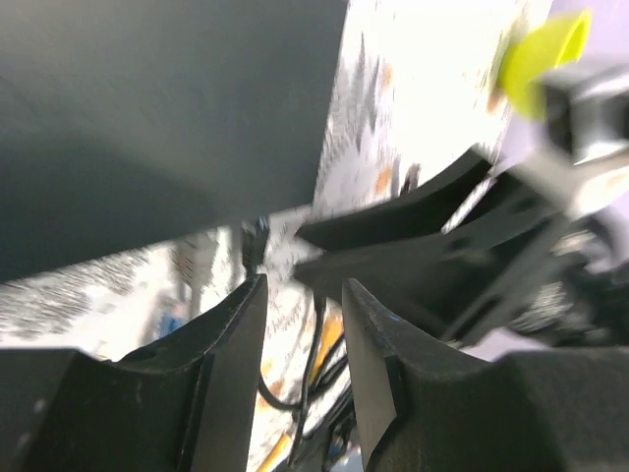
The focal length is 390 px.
From the camera, how far is the spot at pixel (384, 235)? In millimetres, please. Roughly is fine.
230 mm.
Now find how far the spot at pixel (36, 336) is from the spot at pixel (270, 283). In millimetres, please. Roughly is fine.
130 mm.
How far away does the spot at pixel (50, 219) sit from the point where this was shot? In millimetres, please. Roughly is fine.
110 mm.
Which is closer: the spot at pixel (307, 419), the spot at pixel (36, 336)?
The spot at pixel (36, 336).
From the camera, how far is the spot at pixel (235, 426)? In millimetres, please. Roughly is fine.
91 mm.
does the spot at pixel (270, 283) sit further than 400 mm away from the lens
Nope.
Report the depth value at the spot at pixel (30, 309). In millimetres, please. Roughly is fine.
139 mm.
